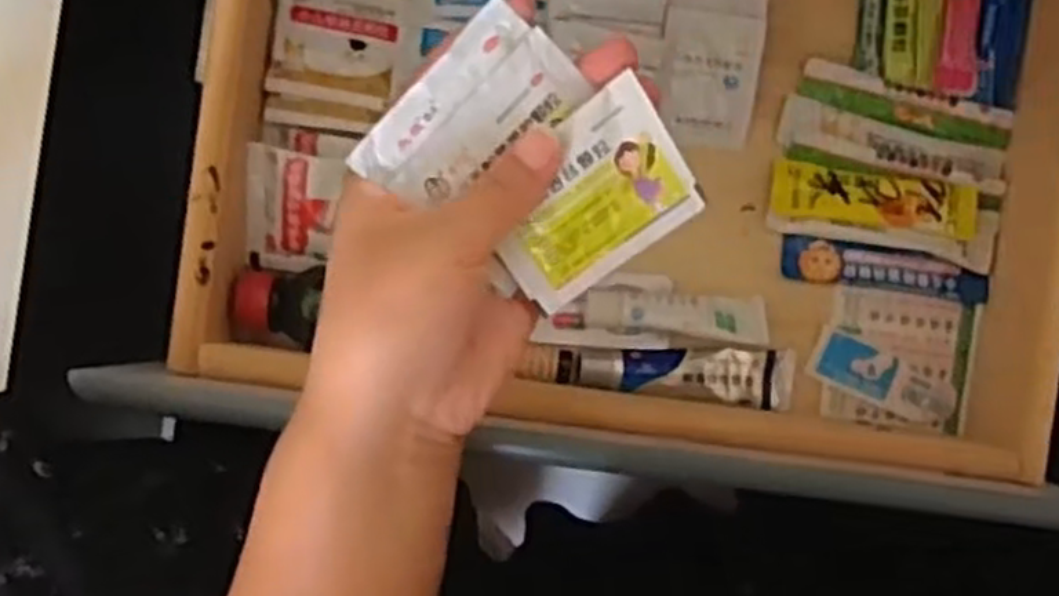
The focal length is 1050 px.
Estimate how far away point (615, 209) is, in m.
0.34
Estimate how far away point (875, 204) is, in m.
0.55
